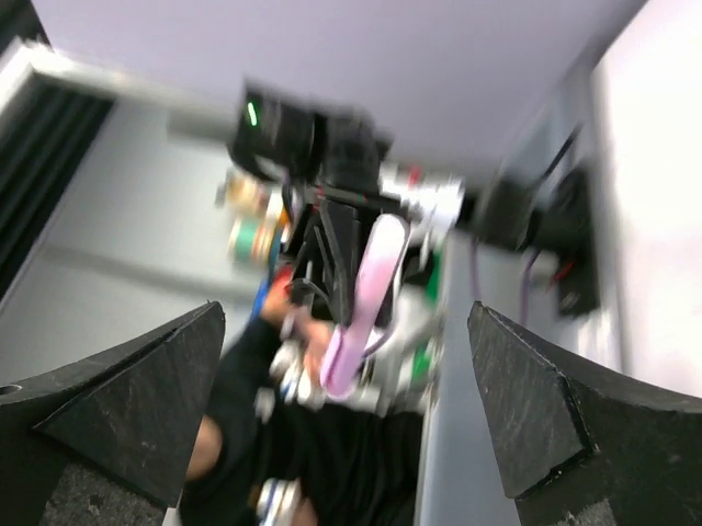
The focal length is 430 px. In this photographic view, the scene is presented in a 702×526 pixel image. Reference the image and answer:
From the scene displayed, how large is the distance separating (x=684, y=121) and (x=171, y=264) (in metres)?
2.735

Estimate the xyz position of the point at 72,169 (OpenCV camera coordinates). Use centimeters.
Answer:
(-189.8, -60.7, 282.2)

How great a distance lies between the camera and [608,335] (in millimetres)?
430

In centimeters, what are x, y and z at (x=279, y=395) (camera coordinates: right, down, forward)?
(-21.0, 35.2, 112.6)

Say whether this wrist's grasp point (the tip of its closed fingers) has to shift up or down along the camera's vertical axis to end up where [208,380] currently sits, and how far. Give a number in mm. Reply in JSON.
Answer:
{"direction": "down", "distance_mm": 20}

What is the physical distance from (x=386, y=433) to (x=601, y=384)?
1134 millimetres

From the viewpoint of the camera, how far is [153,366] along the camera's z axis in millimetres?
100

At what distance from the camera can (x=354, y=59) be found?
2.301 ft

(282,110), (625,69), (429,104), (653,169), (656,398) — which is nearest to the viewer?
(656,398)

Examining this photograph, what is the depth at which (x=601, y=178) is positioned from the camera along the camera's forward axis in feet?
1.663

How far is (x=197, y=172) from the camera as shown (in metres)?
2.920

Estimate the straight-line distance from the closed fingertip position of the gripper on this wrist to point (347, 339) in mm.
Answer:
92

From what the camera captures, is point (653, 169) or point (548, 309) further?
point (548, 309)

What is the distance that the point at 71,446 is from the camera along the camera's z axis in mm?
73

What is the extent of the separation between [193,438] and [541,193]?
640 mm

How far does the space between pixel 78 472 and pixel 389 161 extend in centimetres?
87.6

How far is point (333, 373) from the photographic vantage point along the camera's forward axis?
249 millimetres

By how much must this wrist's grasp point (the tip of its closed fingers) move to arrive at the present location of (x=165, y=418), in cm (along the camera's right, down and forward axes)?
(-4.3, 2.1, -4.3)

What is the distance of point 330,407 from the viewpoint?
3.760 ft

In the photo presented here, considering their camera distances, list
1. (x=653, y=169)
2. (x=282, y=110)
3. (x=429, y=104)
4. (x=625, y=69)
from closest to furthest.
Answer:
(x=282, y=110) → (x=653, y=169) → (x=625, y=69) → (x=429, y=104)

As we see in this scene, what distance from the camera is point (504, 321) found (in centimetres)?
12.1

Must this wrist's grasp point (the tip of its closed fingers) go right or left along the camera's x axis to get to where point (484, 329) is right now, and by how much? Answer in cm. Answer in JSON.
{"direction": "right", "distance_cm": 4.4}

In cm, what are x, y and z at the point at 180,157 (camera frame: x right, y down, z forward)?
(-123.3, -71.4, 295.0)

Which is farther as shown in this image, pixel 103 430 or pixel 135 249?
pixel 135 249

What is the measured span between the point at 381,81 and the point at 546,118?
278mm

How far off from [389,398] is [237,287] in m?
1.752

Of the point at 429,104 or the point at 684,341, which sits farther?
the point at 429,104
